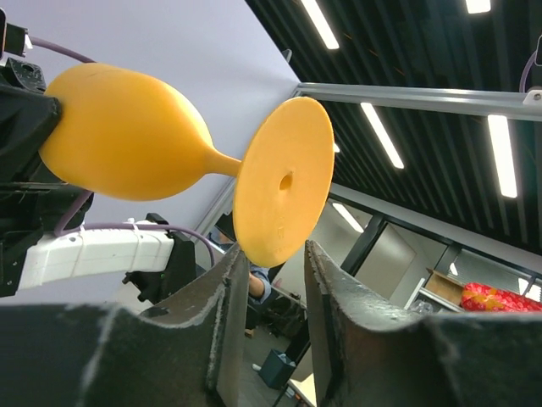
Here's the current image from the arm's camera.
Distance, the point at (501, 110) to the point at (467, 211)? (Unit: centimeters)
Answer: Roughly 347.6 cm in a straight line.
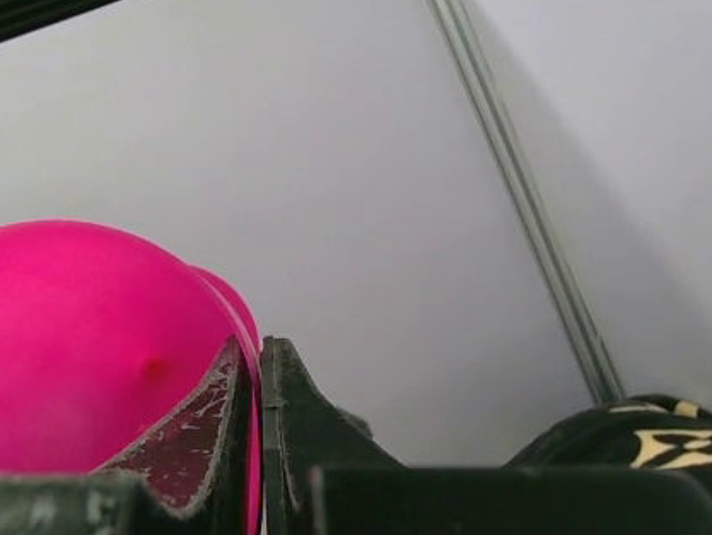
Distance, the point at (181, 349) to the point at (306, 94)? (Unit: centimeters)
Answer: Roughly 81.0 cm in a straight line.
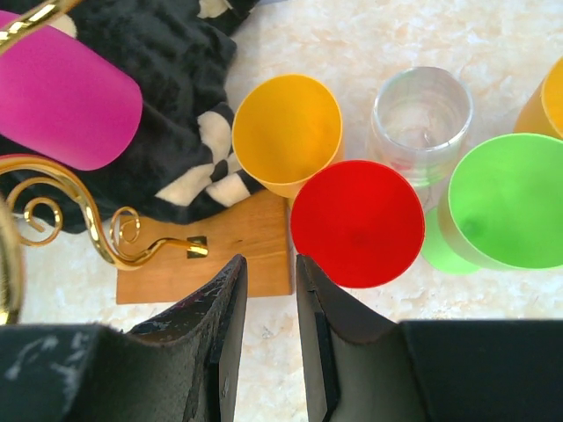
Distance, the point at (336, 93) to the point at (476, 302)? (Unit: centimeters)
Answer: Roughly 27.9 cm in a straight line.
